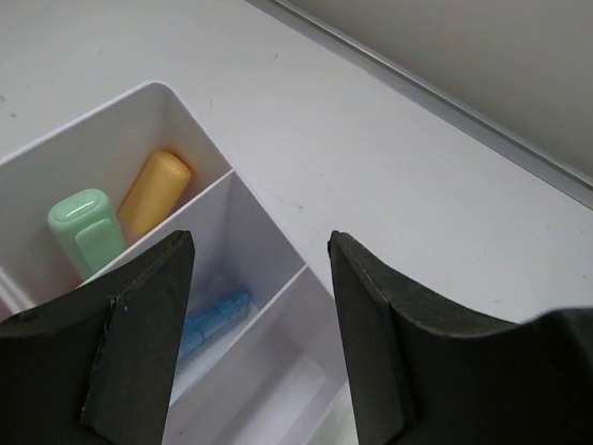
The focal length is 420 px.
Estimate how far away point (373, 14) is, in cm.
45.6
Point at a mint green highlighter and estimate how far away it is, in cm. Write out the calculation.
Position in the image: (82, 220)
Endpoints: (69, 197), (109, 261)
Apparent size = √((109 - 69)² + (261 - 197)²) = 75 px
Physical size ≈ 2.9 cm
Depth = focal length · physical size / apparent size = 420 · 2.9 / 75 = 16.2 cm
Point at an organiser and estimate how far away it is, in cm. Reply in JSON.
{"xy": [260, 385], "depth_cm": 24.1}
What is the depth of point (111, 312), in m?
0.080
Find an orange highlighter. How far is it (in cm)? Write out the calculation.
Position in the image: (163, 178)
Endpoints: (132, 233), (176, 156)
Apparent size = √((176 - 132)² + (233 - 156)²) = 89 px
Physical size ≈ 4.5 cm
Depth = focal length · physical size / apparent size = 420 · 4.5 / 89 = 21.2 cm
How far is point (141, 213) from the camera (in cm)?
20.8
